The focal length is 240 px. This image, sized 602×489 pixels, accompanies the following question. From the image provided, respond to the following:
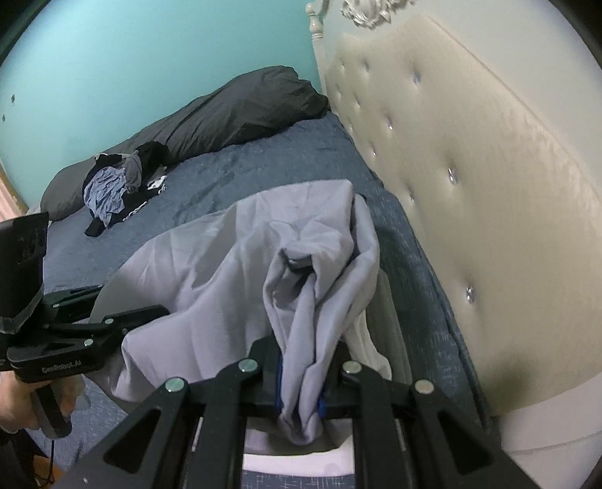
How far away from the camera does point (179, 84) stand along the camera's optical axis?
2.689 feet

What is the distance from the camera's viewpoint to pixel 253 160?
0.712 metres

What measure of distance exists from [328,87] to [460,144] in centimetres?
74.6

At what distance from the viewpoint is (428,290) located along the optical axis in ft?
0.889

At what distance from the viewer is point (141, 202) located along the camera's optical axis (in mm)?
699

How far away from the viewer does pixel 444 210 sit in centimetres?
25.4

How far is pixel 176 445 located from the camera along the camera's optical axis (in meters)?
0.041

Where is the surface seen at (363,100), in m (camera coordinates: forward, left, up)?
(0.442, -0.136, 0.316)

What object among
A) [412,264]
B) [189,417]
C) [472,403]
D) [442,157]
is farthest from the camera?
[412,264]

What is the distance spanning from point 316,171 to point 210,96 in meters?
0.647

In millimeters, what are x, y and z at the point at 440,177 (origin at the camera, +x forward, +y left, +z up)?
(245, -169, 84)

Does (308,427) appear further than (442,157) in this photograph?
No

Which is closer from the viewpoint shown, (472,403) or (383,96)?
(472,403)

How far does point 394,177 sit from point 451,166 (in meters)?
0.189

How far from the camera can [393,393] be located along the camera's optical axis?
0.066m

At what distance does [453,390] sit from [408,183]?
30.3 cm

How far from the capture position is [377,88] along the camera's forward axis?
345 mm

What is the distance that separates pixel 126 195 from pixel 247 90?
1.890ft

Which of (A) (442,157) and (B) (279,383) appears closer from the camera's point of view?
(B) (279,383)

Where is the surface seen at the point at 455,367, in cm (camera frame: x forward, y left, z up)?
(19.0, -16.7, -12.8)

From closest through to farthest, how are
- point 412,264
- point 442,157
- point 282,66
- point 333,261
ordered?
1. point 333,261
2. point 442,157
3. point 412,264
4. point 282,66

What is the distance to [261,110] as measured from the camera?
74.0 cm

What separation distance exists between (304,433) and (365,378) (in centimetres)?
3.5
